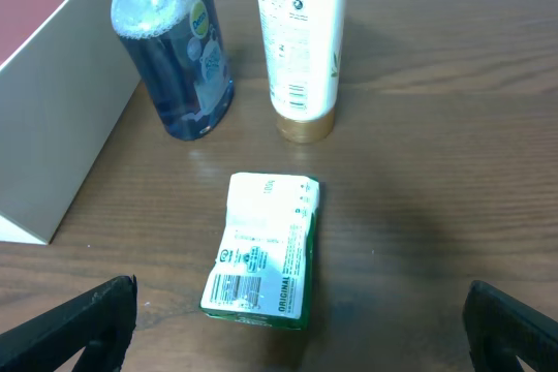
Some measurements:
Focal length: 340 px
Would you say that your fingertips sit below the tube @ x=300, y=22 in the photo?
yep
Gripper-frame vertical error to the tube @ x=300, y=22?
up by 7.6 centimeters
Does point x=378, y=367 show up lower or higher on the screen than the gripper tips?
lower
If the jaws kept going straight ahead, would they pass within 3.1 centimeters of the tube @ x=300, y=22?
nope
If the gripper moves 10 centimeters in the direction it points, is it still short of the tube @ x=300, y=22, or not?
yep
